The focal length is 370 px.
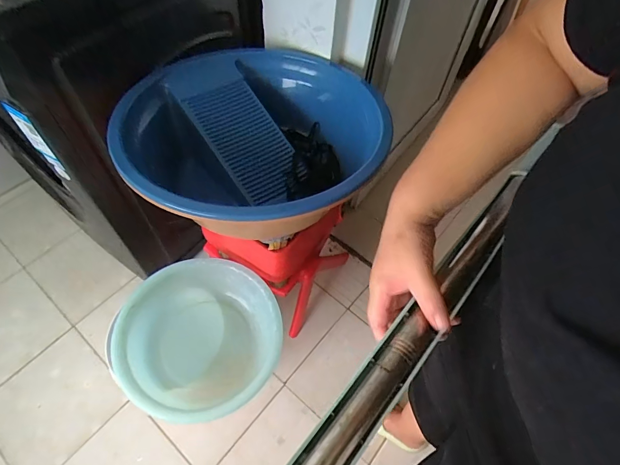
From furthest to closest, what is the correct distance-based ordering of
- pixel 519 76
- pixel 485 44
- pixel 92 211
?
pixel 485 44 > pixel 92 211 > pixel 519 76

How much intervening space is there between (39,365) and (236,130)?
0.932 metres

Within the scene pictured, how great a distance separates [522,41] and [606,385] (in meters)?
0.279

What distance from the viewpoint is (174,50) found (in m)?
0.910

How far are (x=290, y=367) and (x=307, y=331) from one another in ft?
0.389

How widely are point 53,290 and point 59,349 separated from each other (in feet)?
0.703

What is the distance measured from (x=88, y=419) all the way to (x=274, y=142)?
2.973 feet

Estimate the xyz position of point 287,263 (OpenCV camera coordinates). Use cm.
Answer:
(-4.9, 6.7, 80.2)

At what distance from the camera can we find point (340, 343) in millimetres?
1176

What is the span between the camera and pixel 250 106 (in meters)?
0.804

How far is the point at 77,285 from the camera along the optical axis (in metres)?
1.236

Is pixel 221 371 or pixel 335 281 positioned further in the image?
pixel 335 281

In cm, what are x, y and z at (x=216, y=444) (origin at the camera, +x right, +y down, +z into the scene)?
(-25.6, 58.0, 100.3)

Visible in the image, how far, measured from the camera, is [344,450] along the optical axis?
273 millimetres

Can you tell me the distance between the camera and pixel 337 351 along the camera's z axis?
45.90 inches

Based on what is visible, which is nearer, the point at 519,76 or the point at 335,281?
the point at 519,76

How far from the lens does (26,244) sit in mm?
1357

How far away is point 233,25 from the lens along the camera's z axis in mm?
996

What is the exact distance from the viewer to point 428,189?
0.338 meters

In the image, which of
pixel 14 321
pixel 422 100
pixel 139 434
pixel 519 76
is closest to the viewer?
pixel 519 76

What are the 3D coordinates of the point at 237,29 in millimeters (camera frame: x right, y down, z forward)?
(-202, -566, 1023)

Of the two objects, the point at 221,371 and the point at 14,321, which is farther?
the point at 14,321

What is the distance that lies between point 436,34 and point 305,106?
76.6 centimetres
